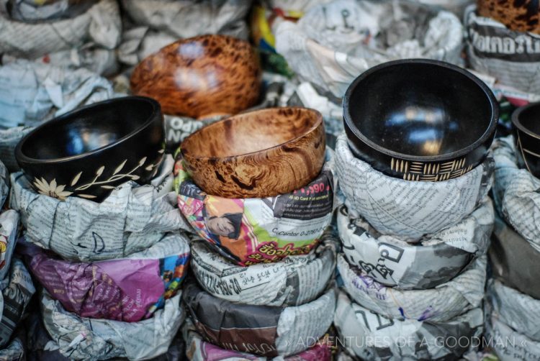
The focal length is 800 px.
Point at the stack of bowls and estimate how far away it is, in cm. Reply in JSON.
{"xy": [414, 208], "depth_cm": 59.1}
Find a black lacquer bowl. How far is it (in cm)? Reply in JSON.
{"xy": [420, 119], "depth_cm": 67.9}
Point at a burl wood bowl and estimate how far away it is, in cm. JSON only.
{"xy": [257, 153], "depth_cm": 59.7}
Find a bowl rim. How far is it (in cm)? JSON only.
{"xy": [423, 157], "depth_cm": 57.0}
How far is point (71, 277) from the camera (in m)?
0.634
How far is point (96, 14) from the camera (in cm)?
77.9
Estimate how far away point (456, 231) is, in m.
0.623
